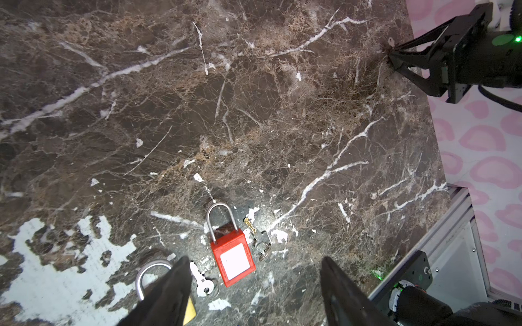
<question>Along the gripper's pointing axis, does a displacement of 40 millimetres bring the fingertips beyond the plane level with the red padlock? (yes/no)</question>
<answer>no</answer>
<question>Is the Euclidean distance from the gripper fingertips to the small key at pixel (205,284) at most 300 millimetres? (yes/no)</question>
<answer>yes</answer>
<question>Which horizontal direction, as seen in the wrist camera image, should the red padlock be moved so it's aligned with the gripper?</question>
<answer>right</answer>
